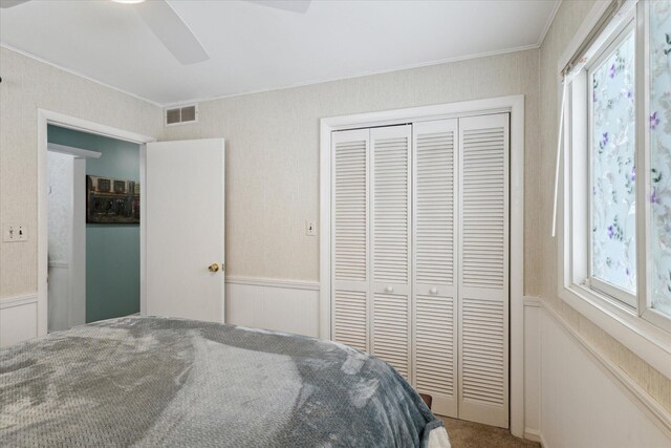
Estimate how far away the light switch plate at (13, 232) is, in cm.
220.1
